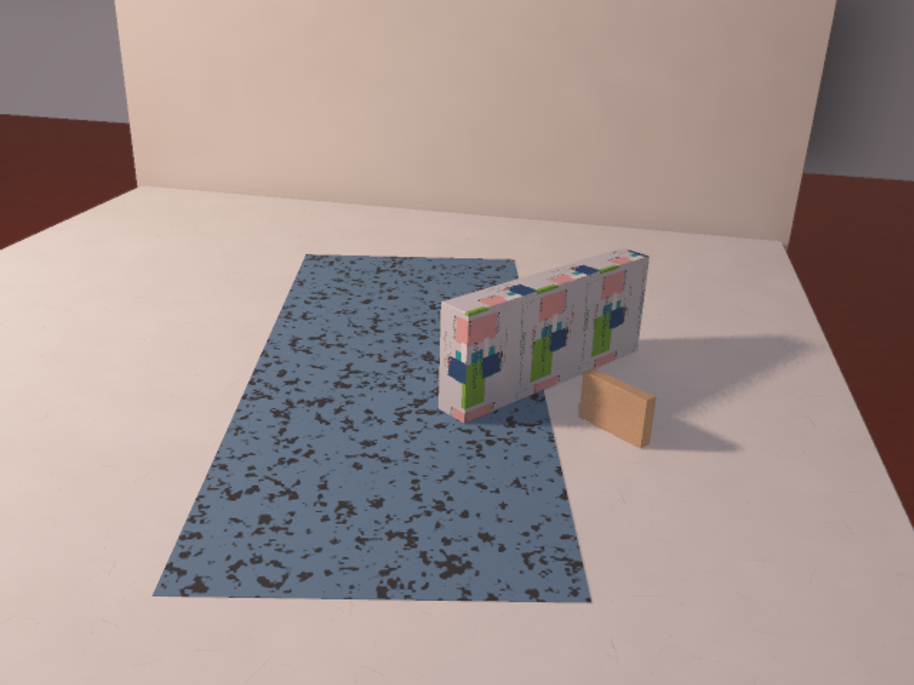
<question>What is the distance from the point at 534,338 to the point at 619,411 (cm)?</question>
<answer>Approximately 9.6 cm</answer>
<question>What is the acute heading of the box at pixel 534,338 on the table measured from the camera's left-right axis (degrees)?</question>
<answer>Approximately 42 deg</answer>
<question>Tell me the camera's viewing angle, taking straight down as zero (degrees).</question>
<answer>Approximately 66 deg</answer>
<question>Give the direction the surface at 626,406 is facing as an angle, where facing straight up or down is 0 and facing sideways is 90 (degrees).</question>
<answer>Approximately 90 deg</answer>
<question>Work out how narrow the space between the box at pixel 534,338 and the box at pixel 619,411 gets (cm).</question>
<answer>Approximately 5.1 cm</answer>
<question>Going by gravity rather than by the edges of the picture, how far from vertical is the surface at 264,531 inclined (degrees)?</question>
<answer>Approximately 90 deg</answer>
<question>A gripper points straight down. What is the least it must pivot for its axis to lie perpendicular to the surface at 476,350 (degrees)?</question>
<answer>Approximately 90 deg</answer>
